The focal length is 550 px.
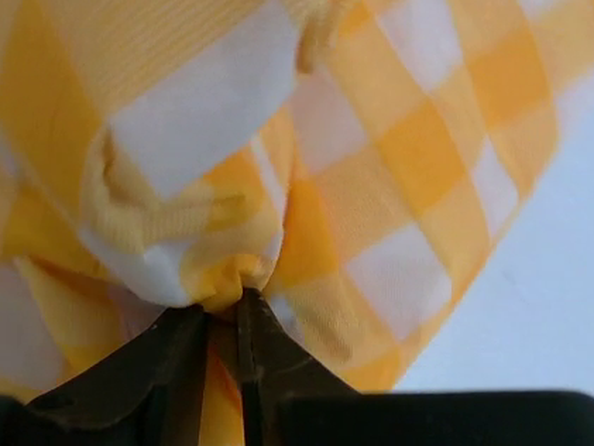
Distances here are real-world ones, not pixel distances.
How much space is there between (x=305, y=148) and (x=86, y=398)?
98mm

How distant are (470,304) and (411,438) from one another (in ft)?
0.59

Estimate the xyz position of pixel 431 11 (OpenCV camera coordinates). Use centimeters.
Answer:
(4.0, -6.4, 17.3)

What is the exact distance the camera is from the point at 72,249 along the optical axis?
126 mm

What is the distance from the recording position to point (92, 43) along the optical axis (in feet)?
0.38

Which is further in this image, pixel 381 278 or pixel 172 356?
pixel 381 278

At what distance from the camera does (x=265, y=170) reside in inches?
5.23

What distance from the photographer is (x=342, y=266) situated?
0.15 meters

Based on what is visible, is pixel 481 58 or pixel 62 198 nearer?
pixel 62 198

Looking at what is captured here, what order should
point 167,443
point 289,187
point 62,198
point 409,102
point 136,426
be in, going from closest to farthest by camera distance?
point 136,426 < point 167,443 < point 62,198 < point 289,187 < point 409,102

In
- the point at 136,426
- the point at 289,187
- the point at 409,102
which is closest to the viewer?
the point at 136,426

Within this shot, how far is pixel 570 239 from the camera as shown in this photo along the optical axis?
0.734ft

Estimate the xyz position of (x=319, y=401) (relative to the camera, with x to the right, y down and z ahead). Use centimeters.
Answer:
(0.1, 1.1, 3.4)

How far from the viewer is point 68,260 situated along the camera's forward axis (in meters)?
0.13

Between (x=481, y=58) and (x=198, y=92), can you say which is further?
(x=481, y=58)

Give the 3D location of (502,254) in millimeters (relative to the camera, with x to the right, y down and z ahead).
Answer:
(75, 12, 209)

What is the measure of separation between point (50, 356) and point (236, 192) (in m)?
0.07

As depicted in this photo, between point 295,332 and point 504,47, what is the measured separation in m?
0.12

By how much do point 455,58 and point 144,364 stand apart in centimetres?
13.7

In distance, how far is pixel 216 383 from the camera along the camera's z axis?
13.0 cm

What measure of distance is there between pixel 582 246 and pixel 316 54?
141mm

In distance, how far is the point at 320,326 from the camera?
6.05 inches

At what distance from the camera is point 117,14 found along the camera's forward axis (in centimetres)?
11.6
